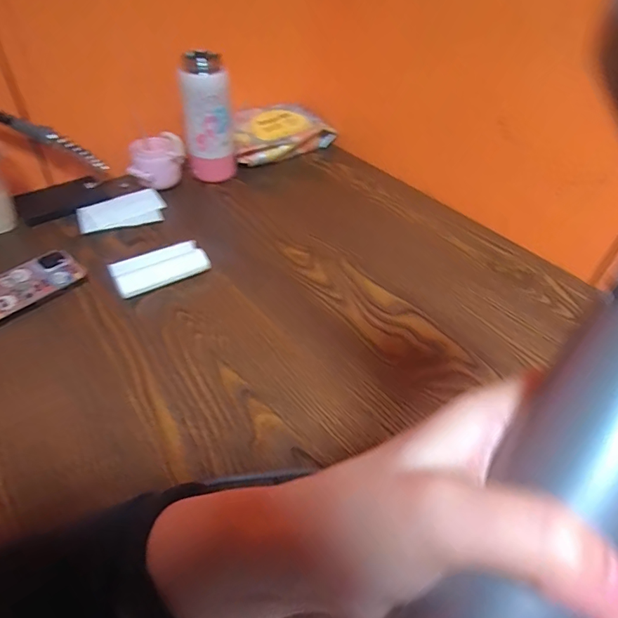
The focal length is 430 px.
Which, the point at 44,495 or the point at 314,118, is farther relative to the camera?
the point at 314,118

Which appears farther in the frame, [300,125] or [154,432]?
[300,125]

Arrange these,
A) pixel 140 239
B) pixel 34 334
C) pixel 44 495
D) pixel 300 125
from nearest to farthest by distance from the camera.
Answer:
1. pixel 44 495
2. pixel 34 334
3. pixel 140 239
4. pixel 300 125

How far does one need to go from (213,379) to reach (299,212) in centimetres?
38.6

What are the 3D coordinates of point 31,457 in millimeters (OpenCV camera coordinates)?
(-234, 125, 365)

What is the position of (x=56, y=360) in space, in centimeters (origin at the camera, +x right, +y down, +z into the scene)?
(-25.5, 5.2, 43.8)

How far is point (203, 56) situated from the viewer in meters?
0.576

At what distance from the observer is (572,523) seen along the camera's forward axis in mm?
94

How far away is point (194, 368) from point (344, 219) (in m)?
0.422

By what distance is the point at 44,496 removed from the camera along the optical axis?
0.349 m

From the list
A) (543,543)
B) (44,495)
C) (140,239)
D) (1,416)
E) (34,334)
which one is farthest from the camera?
(140,239)

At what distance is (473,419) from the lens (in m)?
0.135

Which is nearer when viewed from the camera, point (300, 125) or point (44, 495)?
point (44, 495)

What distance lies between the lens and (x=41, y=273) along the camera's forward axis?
20.24 inches

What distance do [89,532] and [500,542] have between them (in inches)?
9.62

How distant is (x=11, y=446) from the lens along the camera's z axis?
0.371m

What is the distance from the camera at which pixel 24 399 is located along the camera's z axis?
0.405m

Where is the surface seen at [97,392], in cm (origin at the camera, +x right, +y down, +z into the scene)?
(-20.1, 8.0, 41.2)

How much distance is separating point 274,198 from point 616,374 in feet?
2.119

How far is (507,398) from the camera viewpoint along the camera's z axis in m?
0.136

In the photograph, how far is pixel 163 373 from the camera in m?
0.431

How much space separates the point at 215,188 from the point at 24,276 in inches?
11.50

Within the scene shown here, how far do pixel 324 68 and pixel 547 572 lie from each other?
2.650 feet
